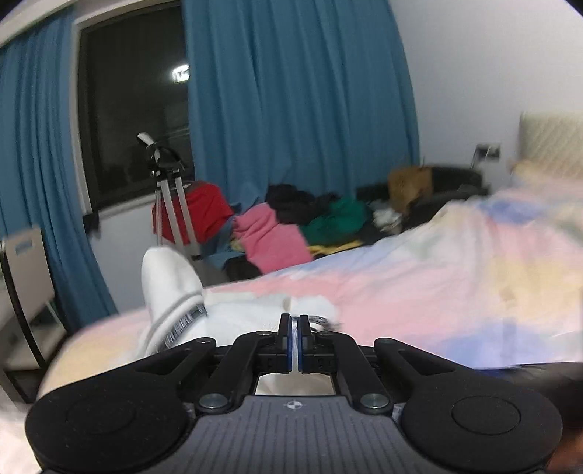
Prompt: Point to a bed. It may not be in the frame, in which case answer "not visible".
Response: <440, 271>

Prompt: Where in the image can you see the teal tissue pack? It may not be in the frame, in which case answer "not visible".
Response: not visible

Prompt: For the spot at <454, 109> and the spot at <405, 79>, whose distance to the camera is larger?
Response: Of the spot at <454, 109> and the spot at <405, 79>, the more remote from the camera is the spot at <405, 79>.

